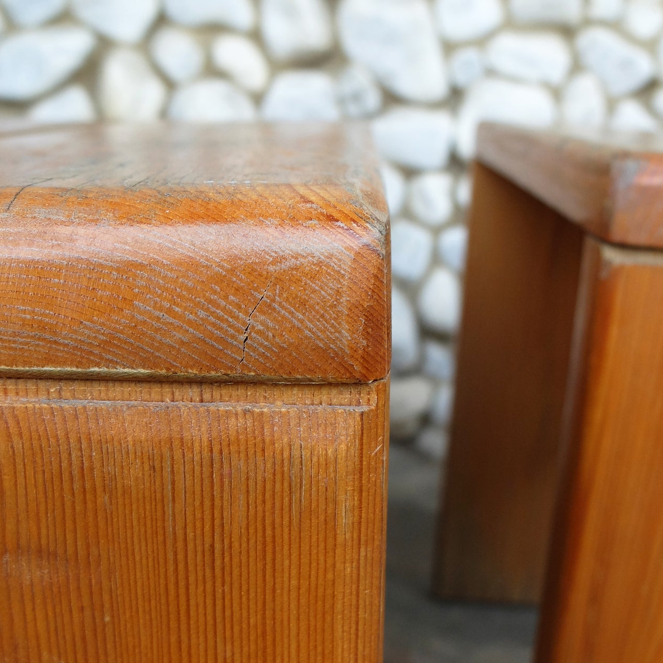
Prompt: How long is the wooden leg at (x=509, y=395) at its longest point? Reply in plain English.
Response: Roughly 16.0 inches at its longest.

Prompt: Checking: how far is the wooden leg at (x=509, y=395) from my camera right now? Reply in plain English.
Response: Around 40.4 inches.

